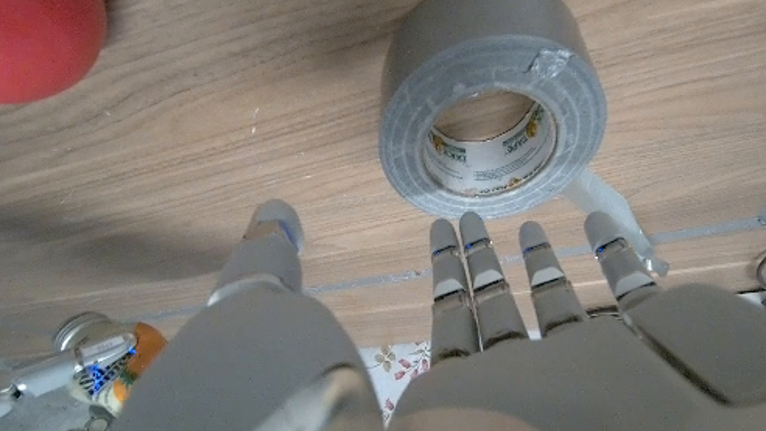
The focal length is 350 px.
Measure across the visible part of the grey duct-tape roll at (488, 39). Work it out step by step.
Real size: about 11.6 cm
Edges: (383, 95), (603, 95)
Size in the image = 603 - 383 = 220 px
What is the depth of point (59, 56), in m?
0.155
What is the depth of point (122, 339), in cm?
25.4
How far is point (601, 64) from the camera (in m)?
0.225
